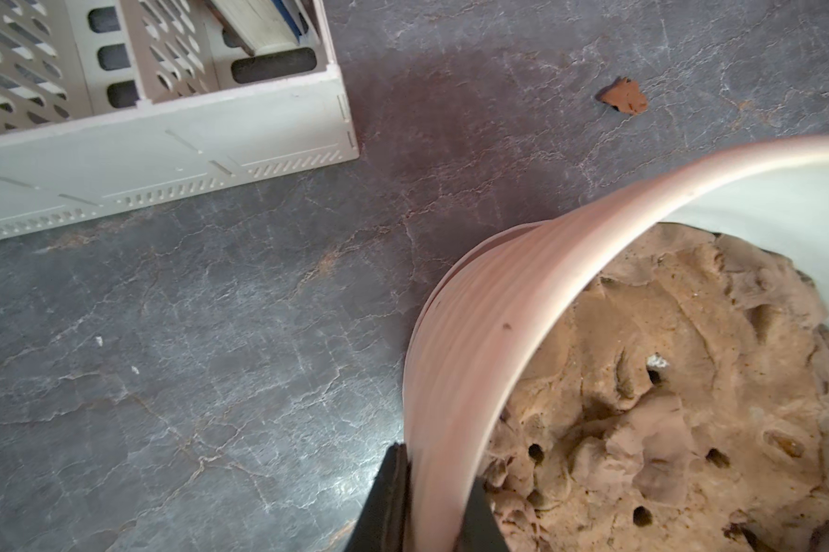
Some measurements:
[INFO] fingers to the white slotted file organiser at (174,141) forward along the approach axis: 105 mm
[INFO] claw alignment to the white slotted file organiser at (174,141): 124 mm to the left, then 75 mm up
